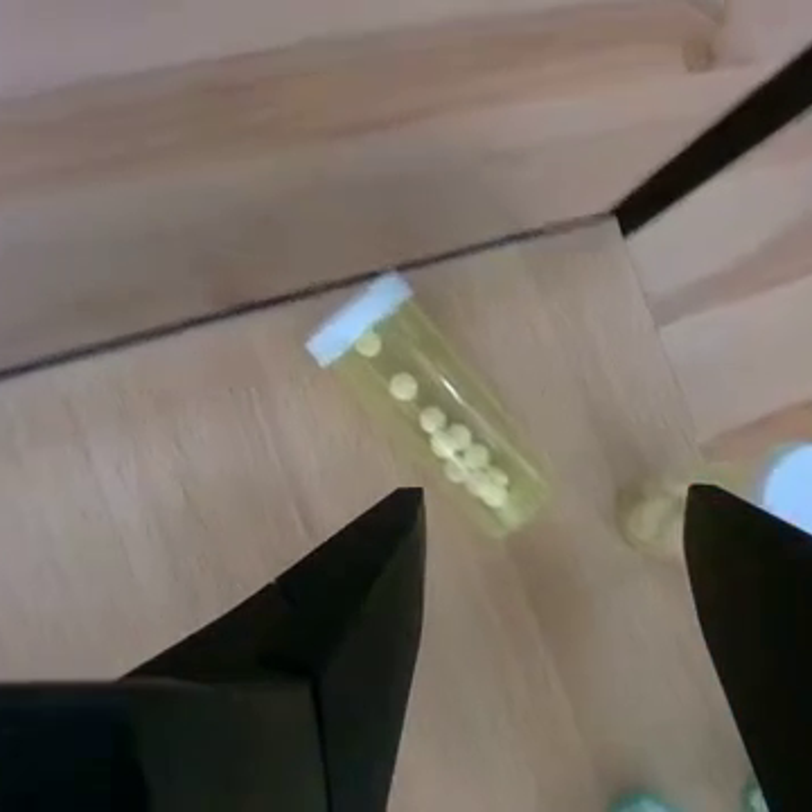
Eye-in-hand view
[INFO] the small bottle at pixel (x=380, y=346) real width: 2.5 centimeters
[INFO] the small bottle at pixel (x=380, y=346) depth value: 17.8 centimeters
